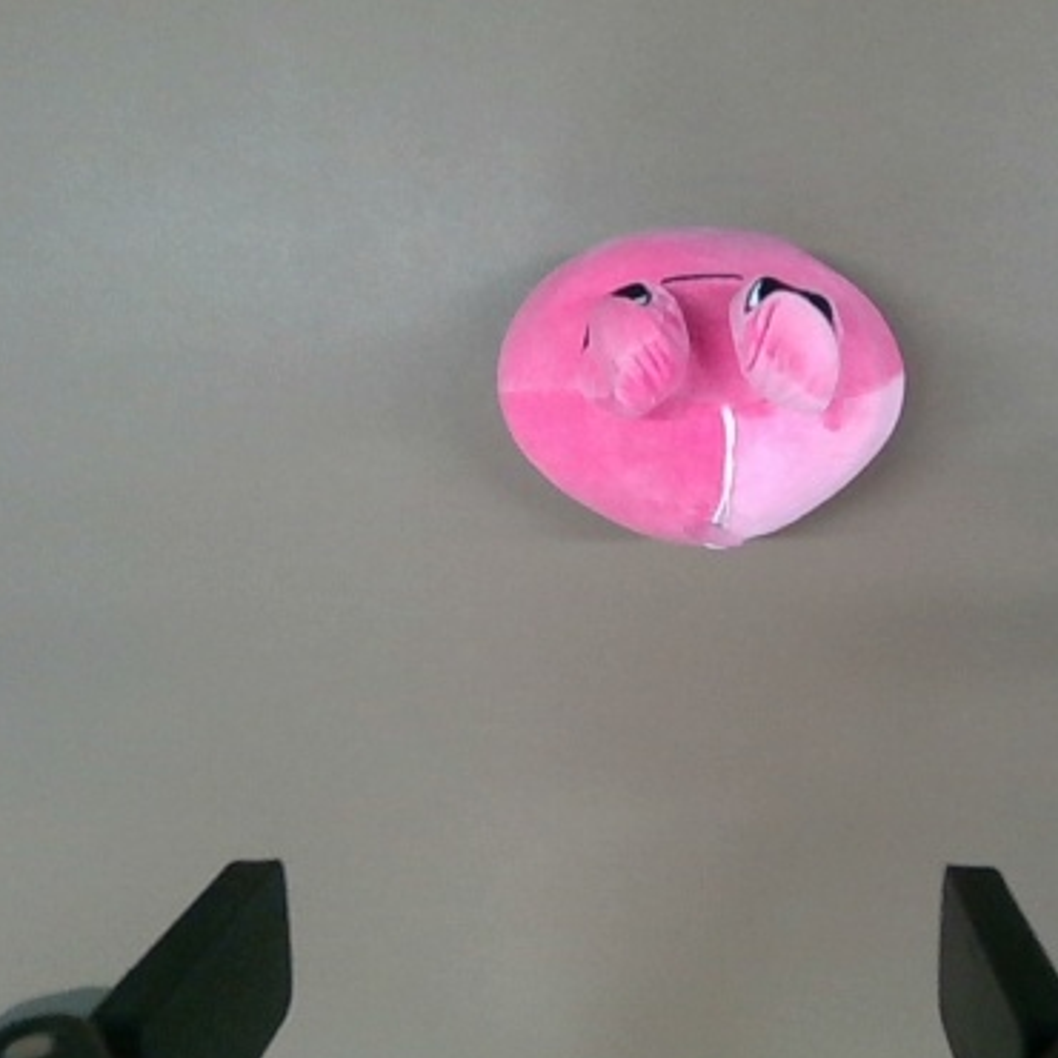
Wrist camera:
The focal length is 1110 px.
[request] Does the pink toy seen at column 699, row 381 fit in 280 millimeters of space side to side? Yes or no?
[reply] Yes.
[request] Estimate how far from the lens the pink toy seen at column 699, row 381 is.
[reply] I'd estimate 463 millimeters.
